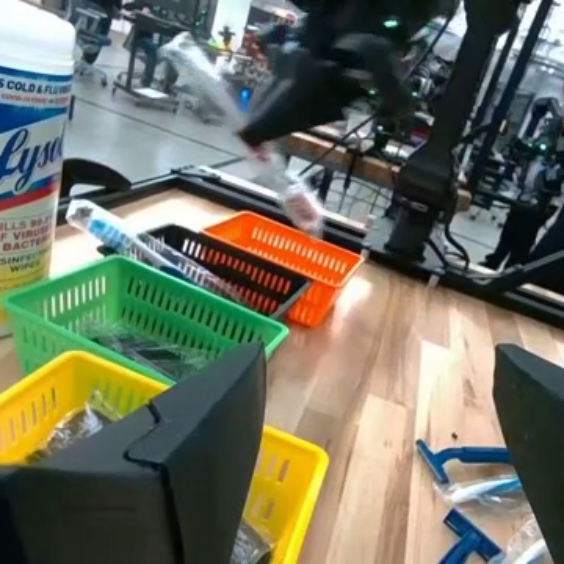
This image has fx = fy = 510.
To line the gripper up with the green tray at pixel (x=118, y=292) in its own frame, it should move 188 mm to the left and 87 mm down.
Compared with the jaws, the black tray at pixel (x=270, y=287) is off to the left.
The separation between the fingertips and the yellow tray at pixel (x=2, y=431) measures 216 mm.
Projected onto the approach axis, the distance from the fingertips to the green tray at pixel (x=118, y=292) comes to 282 mm.
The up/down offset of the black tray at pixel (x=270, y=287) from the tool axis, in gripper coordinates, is 115 mm down.
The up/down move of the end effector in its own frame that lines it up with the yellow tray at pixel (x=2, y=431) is 89 mm down.
